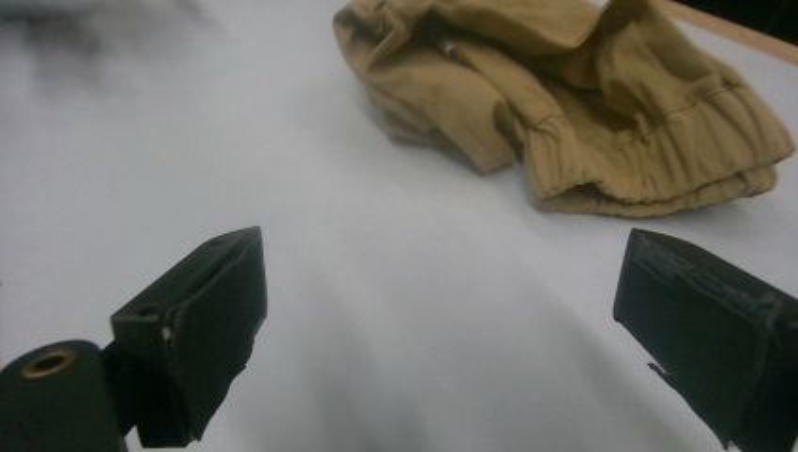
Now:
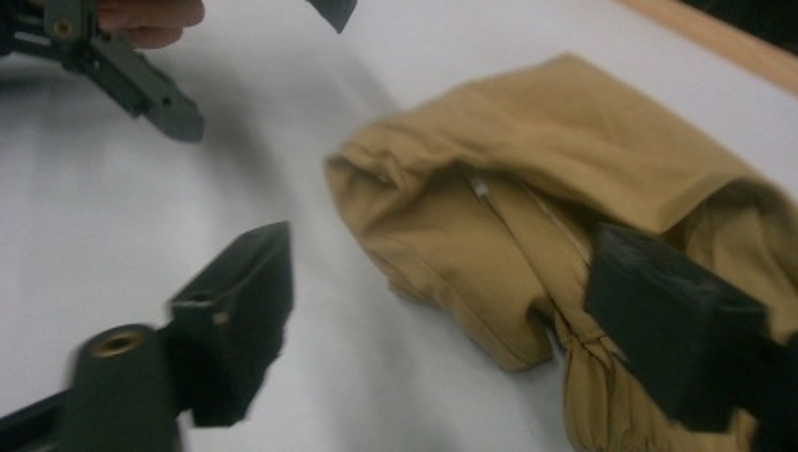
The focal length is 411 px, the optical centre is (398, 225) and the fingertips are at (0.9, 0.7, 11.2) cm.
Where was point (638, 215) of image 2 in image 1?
[561, 37]
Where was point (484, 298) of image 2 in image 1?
[462, 100]
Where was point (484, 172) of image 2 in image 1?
[449, 29]
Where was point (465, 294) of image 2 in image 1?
[448, 102]
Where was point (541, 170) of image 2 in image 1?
[492, 11]
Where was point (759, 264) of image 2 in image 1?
[640, 55]
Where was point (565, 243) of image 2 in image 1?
[513, 69]
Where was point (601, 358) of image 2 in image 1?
[549, 131]
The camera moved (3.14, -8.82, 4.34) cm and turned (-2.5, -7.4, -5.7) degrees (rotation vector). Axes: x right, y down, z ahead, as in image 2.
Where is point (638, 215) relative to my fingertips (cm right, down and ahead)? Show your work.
In image 1: (561, 37)
Lens distortion: small
Without the rotation = (561, 37) rotated by (2.5, 7.4, 5.7) degrees = (651, 23)
Parallax in y = 23 − 215 = -192 px
Pixels from centre = 23 − 225 = -202 px
Depth = (focal length × move down − pixels from centre × move ahead) ÷ parallax = (411 × (-8.82) − (-202) × 4.34) ÷ (-192) = (-3625.02 − (-876.68)) ÷ (-192) = -2748.34 ÷ (-192) = 14.3 cm
Right of the camera ≈ 8.5 cm
Down from the camera ≈ -0.3 cm
Offset = (right, down, depth) − fingertips = (8.5, -0.3, 14.3) − (0.9, 0.7, 11.2) = (7.6, -1.0, 3.1) cm
Between the fingers? no
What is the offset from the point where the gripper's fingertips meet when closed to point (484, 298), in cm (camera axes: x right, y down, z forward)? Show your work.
In image 1: (462, 100)
Lens distortion: small
Without the rotation = (462, 100) rotated by (2.5, 7.4, 5.7) degrees = (533, 86)
Parallax in y = 86 − 298 = -212 px
Pixels from centre = 86 − 225 = -139 px
Depth = (focal length × move down − pixels from centre × move ahead) ÷ parallax = (411 × (-8.82) − (-139) × 4.34) ÷ (-212) = (-3625.02 − (-603.26)) ÷ (-212) = -3021.76 ÷ (-212) = 14.3 cm
Right of the camera = (x − centre x) × depth ÷ focal length = (484 − 398) × 14.3 ÷ 411 = 3.0 cm
Down from the camera = (y − centre y) × depth ÷ focal length = (298 − 225) × 14.3 ÷ 411 = 2.5 cm
Offset = (right, down, depth) − fingertips = (3.0, 2.5, 14.3) − (0.9, 0.7, 11.2) = (2.1, 1.8, 3.1) cm
Between the fingers? no
